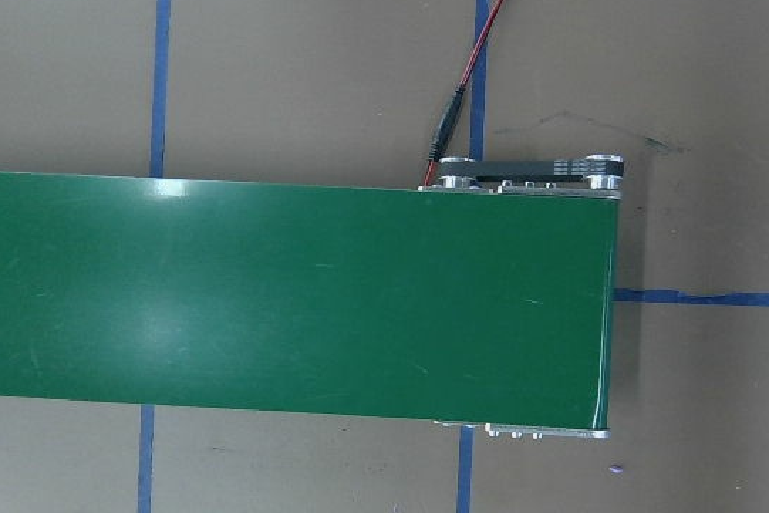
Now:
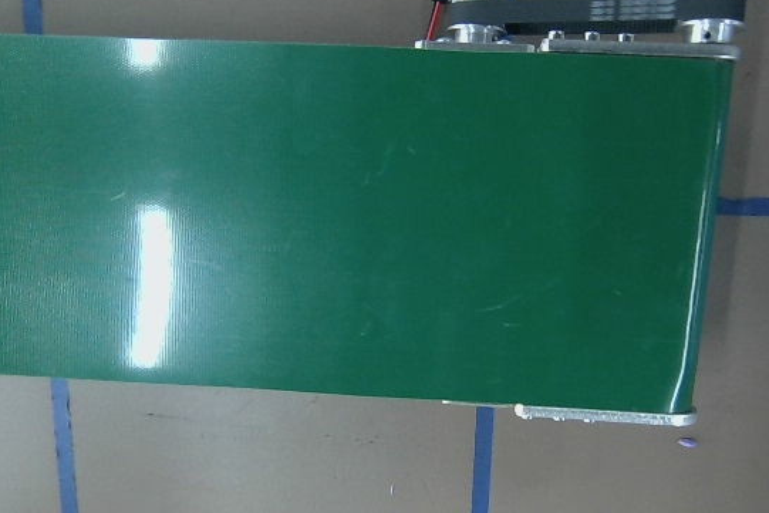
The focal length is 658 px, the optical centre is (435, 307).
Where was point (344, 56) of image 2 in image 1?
[374, 195]
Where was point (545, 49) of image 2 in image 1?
[499, 192]
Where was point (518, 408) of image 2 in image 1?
[487, 426]
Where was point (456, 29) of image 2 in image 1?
[444, 179]
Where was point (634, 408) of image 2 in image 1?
[567, 425]
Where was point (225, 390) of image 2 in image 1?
[272, 429]
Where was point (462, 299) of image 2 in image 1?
[449, 350]
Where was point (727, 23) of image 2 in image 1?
[612, 177]
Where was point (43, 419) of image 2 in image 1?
[131, 453]
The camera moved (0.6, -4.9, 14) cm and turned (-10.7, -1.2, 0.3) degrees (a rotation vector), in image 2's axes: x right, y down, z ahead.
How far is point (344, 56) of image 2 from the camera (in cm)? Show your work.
Same point in image 1: (374, 195)
Lens distortion: small
Without the rotation = (374, 195) rotated by (10.7, 1.2, -0.3) degrees = (384, 63)
Disparity in x = 384 - 344 = 40 px
Pixels from centre = 384 - 435 = -51 px
Depth = (focal length * move right - pixels from centre * move ahead) / disparity = (658 * 0.6 - (-51) * 14) / 40 = (394.8 - (-714)) / 40 = 1108.8 / 40 = 27.7 cm
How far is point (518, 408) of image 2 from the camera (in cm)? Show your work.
Same point in image 1: (487, 426)
Lens distortion: small
Without the rotation = (487, 426) rotated by (10.7, 1.2, -0.3) degrees = (500, 302)
Disparity in y = 302 - 408 = -106 px
Pixels from centre = 302 - 307 = -5 px
Depth = (focal length * move down - pixels from centre * move ahead) / disparity = (658 * (-4.9) - (-5) * 14) / (-106) = (-3224.2 - (-70)) / (-106) = -3154.2 / (-106) = 29.8 cm
